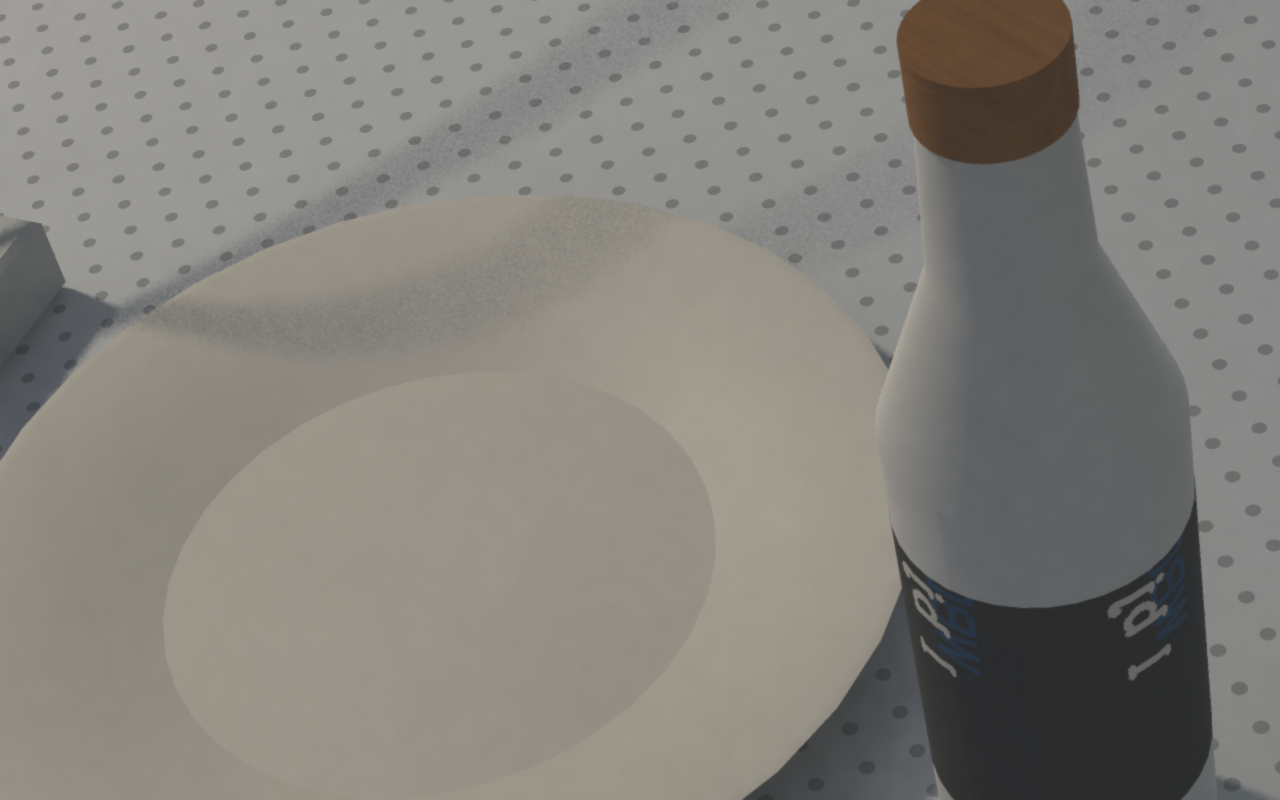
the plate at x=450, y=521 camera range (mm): 786
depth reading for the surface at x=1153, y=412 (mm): 572
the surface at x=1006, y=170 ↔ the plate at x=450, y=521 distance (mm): 288
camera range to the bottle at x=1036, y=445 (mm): 563
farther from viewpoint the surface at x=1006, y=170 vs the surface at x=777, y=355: surface at x=777, y=355
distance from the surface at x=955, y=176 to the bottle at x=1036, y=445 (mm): 58
